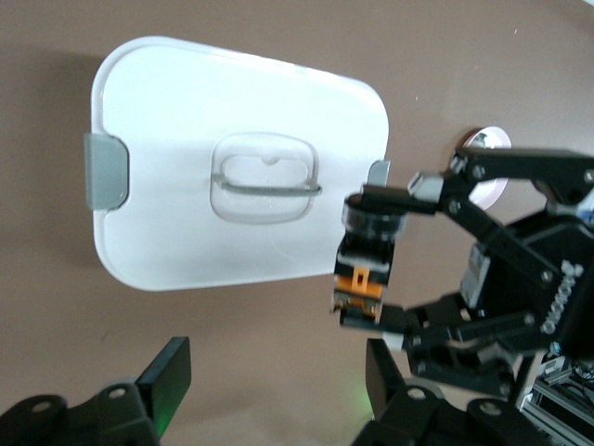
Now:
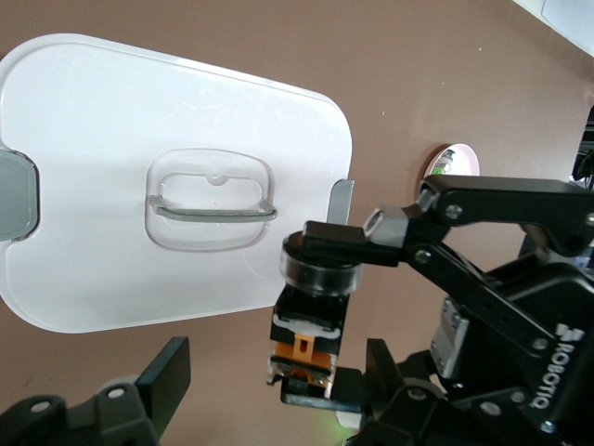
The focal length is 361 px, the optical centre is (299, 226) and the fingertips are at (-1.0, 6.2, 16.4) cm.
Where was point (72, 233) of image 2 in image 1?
[153, 205]
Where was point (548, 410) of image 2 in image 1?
[555, 333]
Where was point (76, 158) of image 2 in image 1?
[157, 141]
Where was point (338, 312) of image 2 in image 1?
[387, 252]
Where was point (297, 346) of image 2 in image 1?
[355, 279]
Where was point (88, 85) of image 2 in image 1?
[167, 79]
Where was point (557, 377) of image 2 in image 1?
[562, 307]
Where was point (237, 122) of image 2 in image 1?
[287, 108]
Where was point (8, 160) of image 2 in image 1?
[107, 143]
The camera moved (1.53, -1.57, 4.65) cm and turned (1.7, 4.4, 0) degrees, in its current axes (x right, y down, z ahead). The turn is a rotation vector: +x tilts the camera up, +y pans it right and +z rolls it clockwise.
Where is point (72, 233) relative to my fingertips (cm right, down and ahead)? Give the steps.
Same point in image 1: (153, 205)
Lens distortion: small
Without the rotation = (153, 205) rotated by (-1.7, -4.4, 0) degrees = (120, 215)
Parallax in x = 120 − 72 = 48 px
Pixels from centre = 120 − 299 = -179 px
Depth = (focal length × move right − pixels from centre × move ahead) ÷ parallax = (361 × 1.53 − (-179) × 4.65) ÷ 48 = (552.33 − (-832.35)) ÷ 48 = 1384.68 ÷ 48 = 28.8 cm
Right of the camera ≈ -18.3 cm
Down from the camera ≈ 0.5 cm
Offset = (right, down, depth) − fingertips = (-18.3, 0.5, 28.8) − (-1.0, 6.2, 16.4) = (-17.3, -5.7, 12.4) cm
Between the fingers? no
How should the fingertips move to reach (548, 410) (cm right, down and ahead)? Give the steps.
Same point in image 1: (555, 333)
Lens distortion: small
Without the rotation = (555, 333) rotated by (-1.7, -4.4, 0) degrees = (517, 339)
Parallax in y = 339 − 410 = -71 px
Pixels from centre = 339 − 226 = 113 px
Depth = (focal length × move down − pixels from centre × move ahead) ÷ parallax = (361 × (-1.57) − 113 × 4.65) ÷ (-71) = (-566.77 − 525.45) ÷ (-71) = -1092.22 ÷ (-71) = 15.4 cm
Right of the camera = (x − centre x) × depth ÷ focal length = (548 − 299) × 15.4 ÷ 361 = 10.6 cm
Down from the camera = (y − centre y) × depth ÷ focal length = (410 − 226) × 15.4 ÷ 361 = 7.8 cm
Offset = (right, down, depth) − fingertips = (10.6, 7.8, 15.4) − (-1.0, 6.2, 16.4) = (11.6, 1.6, -1.0) cm
Between the fingers? no
